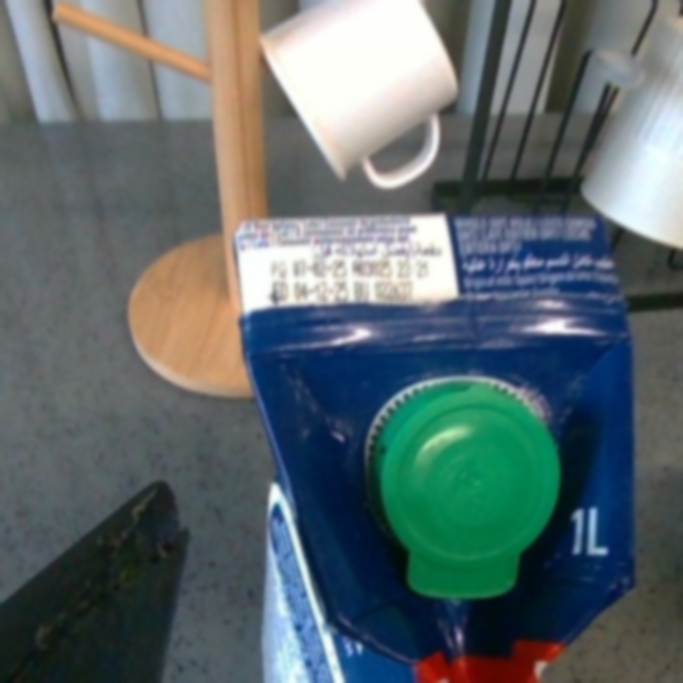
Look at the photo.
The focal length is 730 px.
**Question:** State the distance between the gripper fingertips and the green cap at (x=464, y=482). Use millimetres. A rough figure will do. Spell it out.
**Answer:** Ten millimetres

